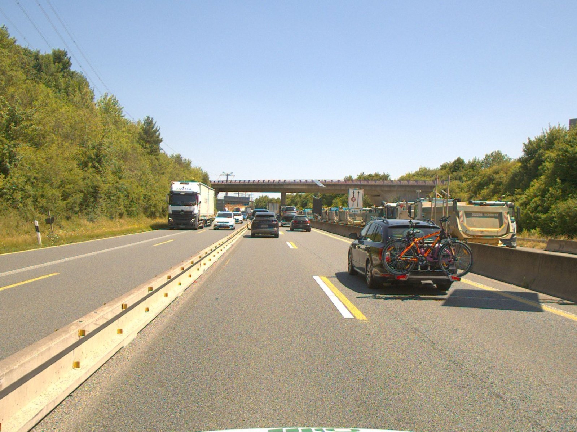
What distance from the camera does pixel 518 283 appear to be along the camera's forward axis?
13751 mm

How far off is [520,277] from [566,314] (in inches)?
182

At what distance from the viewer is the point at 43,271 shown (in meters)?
14.5

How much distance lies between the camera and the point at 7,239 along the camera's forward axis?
22541 mm

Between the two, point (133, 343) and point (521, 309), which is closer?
point (133, 343)

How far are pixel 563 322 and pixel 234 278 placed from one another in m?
7.29

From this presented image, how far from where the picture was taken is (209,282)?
12885mm

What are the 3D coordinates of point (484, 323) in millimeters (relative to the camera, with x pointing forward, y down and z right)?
(8412, 1471, 2812)

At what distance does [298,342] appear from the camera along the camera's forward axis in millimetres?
6961

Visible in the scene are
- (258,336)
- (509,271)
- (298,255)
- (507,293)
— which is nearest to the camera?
(258,336)

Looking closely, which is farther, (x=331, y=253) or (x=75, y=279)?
(x=331, y=253)

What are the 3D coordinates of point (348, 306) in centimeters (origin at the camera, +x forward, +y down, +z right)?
(975, 145, 100)

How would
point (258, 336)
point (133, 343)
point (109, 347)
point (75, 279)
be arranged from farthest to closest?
point (75, 279) > point (258, 336) > point (133, 343) > point (109, 347)

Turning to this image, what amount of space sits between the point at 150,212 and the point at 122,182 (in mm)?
14946

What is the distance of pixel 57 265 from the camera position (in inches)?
628

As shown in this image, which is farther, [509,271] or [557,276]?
[509,271]

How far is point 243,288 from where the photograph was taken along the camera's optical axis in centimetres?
1199

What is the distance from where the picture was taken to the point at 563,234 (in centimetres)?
4773

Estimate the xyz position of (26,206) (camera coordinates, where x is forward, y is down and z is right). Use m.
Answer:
(30.79, -0.49, -13.92)

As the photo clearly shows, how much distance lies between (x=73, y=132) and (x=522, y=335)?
50909mm

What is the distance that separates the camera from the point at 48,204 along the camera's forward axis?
33.0 m

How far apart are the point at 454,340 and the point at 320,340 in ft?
5.61

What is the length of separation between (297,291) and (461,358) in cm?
564
